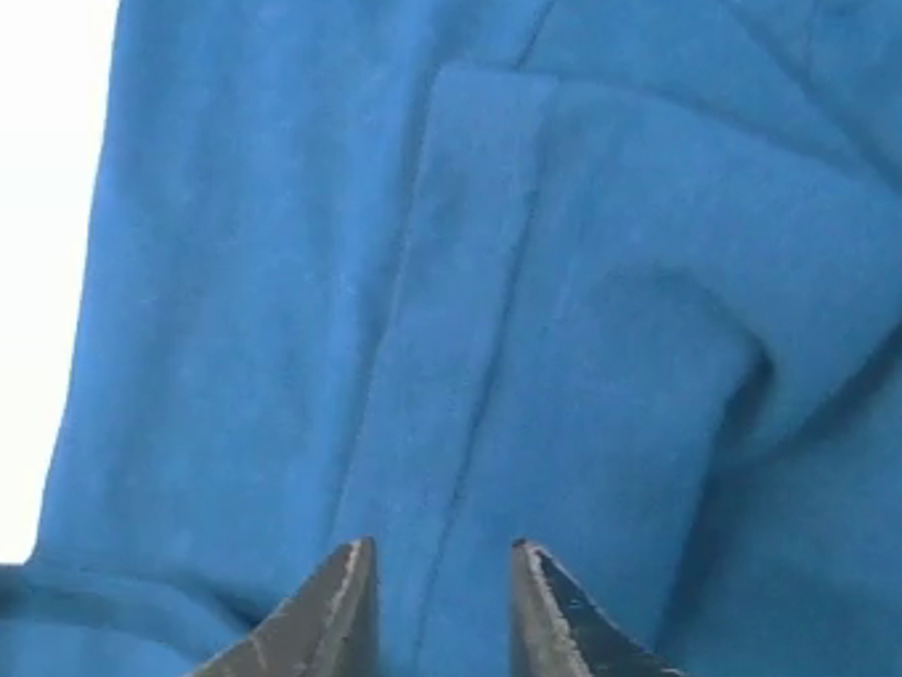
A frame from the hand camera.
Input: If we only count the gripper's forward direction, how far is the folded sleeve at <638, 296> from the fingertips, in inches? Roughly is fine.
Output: 3in
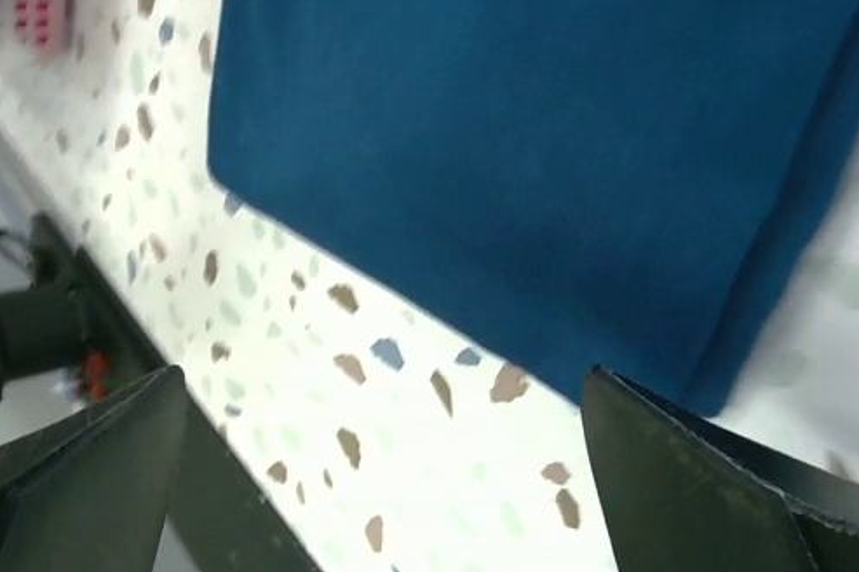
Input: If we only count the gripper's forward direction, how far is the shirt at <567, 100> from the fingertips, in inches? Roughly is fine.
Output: 3in
